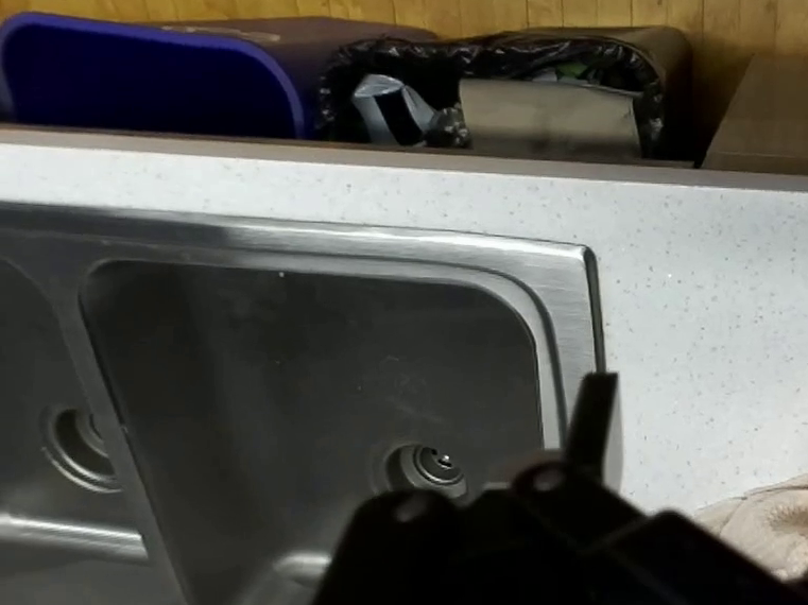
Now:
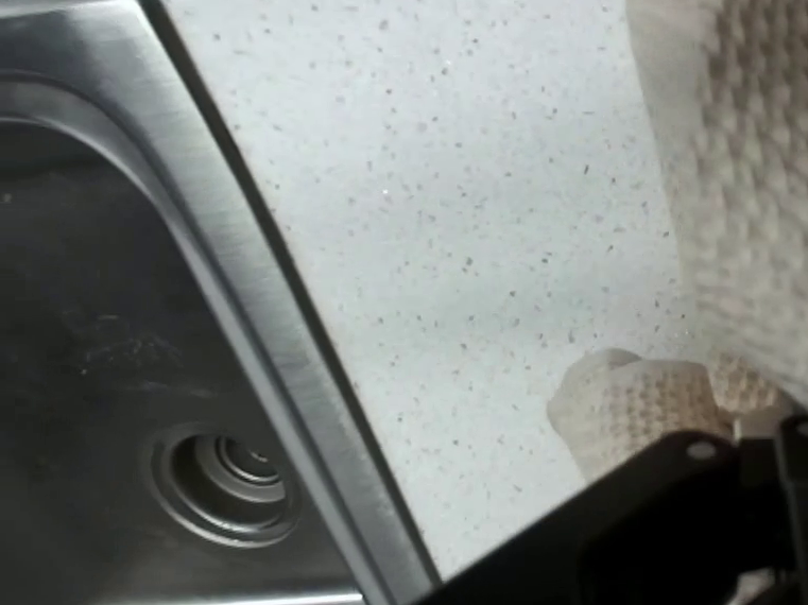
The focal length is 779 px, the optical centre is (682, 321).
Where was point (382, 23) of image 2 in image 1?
[712, 302]
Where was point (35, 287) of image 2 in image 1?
[363, 331]
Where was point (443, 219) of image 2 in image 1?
[700, 400]
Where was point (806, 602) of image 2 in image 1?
on the gripper
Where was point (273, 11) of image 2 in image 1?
[654, 280]
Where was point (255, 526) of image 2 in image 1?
hidden
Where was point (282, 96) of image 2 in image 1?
[638, 318]
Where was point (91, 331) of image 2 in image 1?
[385, 366]
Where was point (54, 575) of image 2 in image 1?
[270, 514]
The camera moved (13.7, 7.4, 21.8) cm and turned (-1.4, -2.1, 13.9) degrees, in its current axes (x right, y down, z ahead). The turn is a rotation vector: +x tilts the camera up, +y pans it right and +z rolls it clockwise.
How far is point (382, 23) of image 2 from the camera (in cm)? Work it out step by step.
Same point in image 1: (712, 302)
Lens distortion: small
Corrected for the turn = (712, 302) rotated by (1.4, 2.1, -13.9) degrees = (733, 273)
Disparity in x = 733 - 382 = 351 px
Pixels from centre = 733 - 682 = 51 px
Depth = (focal length × move right - pixels from centre × move ahead) / disparity = (779 × 13.7 - 51 × 21.8) / 351 = (10672.3 - 1111.8) / 351 = 9560.5 / 351 = 27.2 cm
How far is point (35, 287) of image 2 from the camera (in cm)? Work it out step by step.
Same point in image 1: (363, 331)
Lens distortion: small
Corrected for the turn = (363, 331) rotated by (1.4, 2.1, -13.9) degrees = (405, 384)
Disparity in x = 405 - 35 = 370 px
Pixels from centre = 405 - 682 = -277 px
Depth = (focal length × move right - pixels from centre × move ahead) / disparity = (779 × 13.7 - (-277) × 21.8) / 370 = (10672.3 - (-6038.6)) / 370 = 16710.9 / 370 = 45.2 cm
